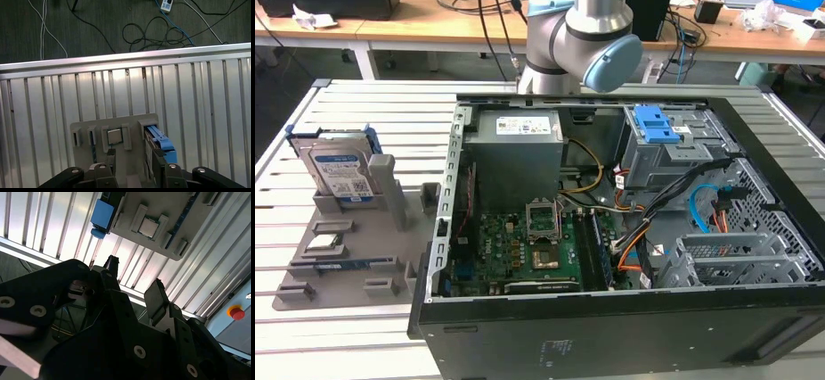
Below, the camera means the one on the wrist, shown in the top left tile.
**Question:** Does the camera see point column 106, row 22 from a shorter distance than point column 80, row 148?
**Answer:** No

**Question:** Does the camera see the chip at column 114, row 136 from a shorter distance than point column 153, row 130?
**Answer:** No

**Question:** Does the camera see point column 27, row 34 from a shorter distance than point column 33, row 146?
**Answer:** No

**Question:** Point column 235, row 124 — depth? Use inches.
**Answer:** 15.1 inches

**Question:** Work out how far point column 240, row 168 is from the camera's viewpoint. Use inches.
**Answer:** 15.2 inches

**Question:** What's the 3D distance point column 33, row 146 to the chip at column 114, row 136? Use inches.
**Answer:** 7.8 inches

